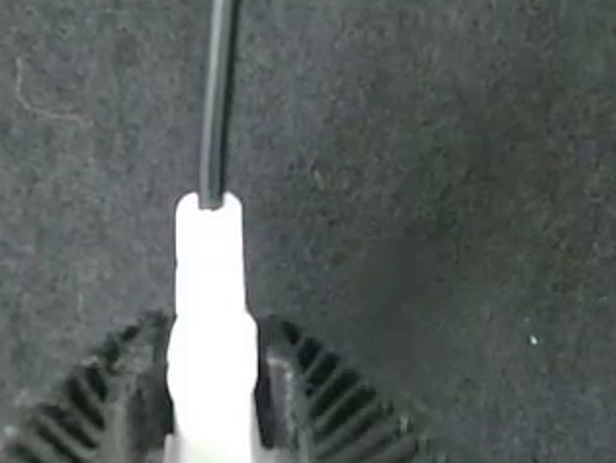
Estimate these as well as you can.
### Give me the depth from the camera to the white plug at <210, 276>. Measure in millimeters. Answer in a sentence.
It's 119 mm away.

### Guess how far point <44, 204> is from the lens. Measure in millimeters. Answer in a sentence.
I'd say 143 mm.

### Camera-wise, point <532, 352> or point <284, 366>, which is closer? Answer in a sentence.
The closer one is point <284, 366>.

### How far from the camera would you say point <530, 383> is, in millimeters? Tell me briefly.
Estimated at 146 mm.

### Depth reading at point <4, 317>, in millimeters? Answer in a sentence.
It's 146 mm away.

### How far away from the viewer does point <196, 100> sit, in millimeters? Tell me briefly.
Somewhere near 141 mm.

